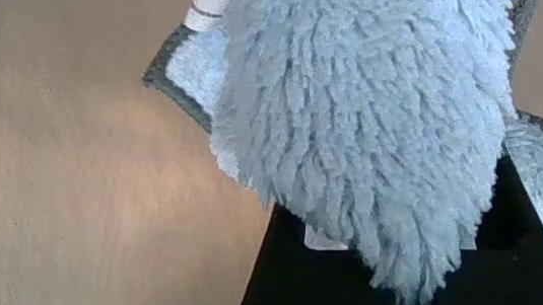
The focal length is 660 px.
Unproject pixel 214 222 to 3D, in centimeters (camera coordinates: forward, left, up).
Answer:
(37.7, 3.0, -3.8)

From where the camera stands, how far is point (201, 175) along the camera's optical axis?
36.5cm

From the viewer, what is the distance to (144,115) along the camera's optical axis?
35.1 centimetres

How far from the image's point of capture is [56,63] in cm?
33.1

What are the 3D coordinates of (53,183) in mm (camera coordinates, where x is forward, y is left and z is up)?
(377, 118, -16)

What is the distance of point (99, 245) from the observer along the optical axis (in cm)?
39.7

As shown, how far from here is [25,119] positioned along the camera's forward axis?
351mm

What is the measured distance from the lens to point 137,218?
1.264 feet

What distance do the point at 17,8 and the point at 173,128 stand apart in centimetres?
9.6

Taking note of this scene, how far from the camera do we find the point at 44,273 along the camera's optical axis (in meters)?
0.415

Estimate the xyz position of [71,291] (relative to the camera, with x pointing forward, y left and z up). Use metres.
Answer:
(0.417, 0.118, -0.082)

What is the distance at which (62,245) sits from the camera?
0.402 metres

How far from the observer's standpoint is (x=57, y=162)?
1.210 ft
